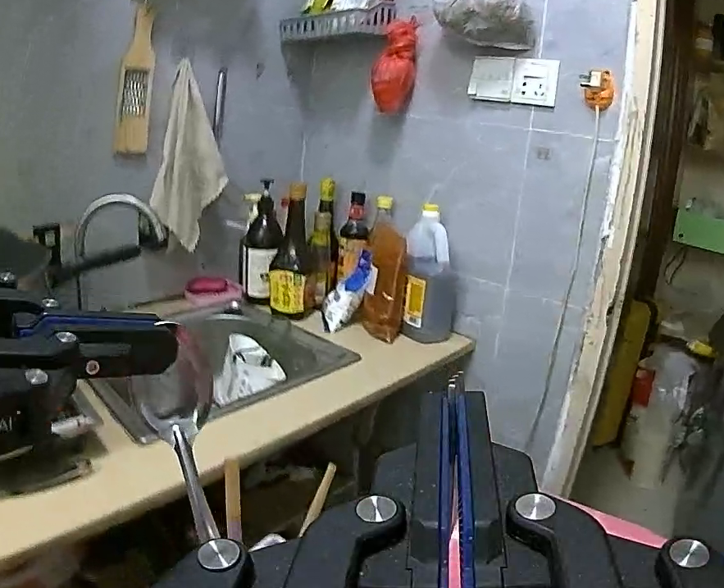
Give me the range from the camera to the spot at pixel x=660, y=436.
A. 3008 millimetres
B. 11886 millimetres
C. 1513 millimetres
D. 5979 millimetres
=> C.
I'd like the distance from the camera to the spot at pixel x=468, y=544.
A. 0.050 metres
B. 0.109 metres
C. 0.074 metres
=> C.
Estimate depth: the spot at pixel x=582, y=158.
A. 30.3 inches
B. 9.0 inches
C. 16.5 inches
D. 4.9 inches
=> A.
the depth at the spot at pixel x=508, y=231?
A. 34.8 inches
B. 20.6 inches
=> A.
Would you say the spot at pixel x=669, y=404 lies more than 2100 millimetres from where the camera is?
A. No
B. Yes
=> A.
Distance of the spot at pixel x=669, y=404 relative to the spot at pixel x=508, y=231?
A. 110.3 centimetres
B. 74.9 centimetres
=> A.
